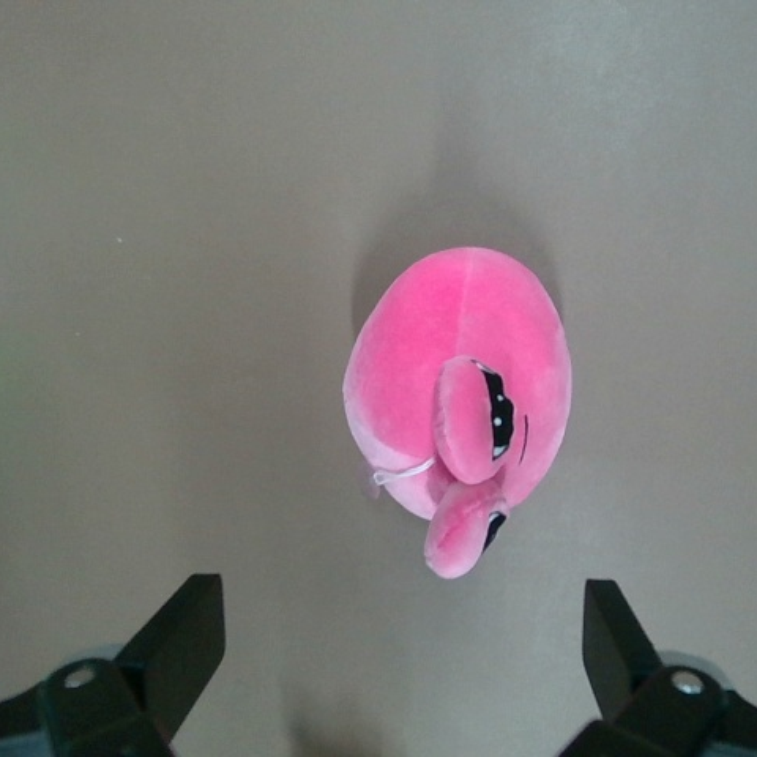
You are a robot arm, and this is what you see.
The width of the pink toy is 0.154 m.
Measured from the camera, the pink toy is 0.306 m away.
